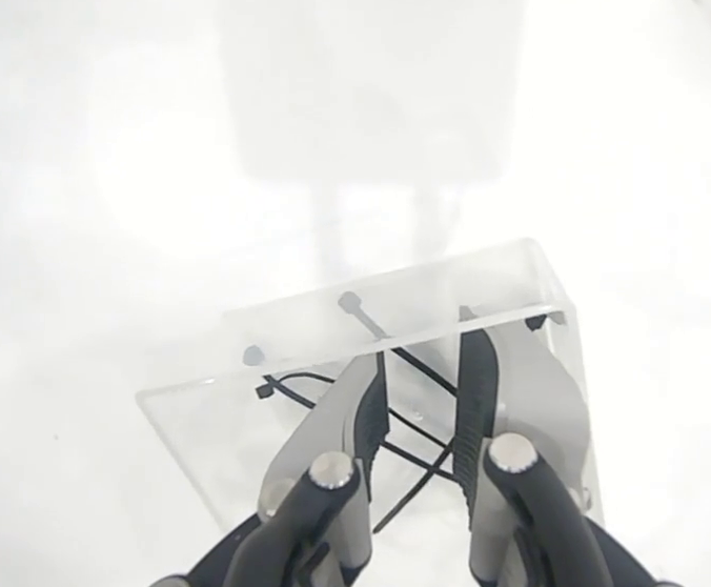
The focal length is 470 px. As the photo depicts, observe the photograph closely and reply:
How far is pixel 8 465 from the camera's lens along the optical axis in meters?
0.196

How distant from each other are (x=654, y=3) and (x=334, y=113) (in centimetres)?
7.4

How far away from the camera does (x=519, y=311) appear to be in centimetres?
12.2

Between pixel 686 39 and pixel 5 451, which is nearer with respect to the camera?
pixel 686 39

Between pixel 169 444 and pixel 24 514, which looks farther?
pixel 24 514

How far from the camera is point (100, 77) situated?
0.438ft

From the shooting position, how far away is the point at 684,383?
0.122 meters

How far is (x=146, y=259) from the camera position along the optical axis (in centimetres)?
14.9

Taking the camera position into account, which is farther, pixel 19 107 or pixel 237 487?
pixel 237 487

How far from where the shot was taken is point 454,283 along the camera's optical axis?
129mm

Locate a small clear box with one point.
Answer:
(522, 281)

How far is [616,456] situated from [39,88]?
0.630ft

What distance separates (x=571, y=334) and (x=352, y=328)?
0.064 m

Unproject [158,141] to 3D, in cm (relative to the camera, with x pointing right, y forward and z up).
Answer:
(-4.9, 13.6, 3.8)

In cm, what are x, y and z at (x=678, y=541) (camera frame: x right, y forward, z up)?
(11.4, 14.1, -8.7)

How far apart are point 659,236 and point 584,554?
85mm

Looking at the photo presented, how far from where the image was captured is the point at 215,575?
0.075 m

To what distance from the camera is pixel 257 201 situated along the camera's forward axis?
0.443ft
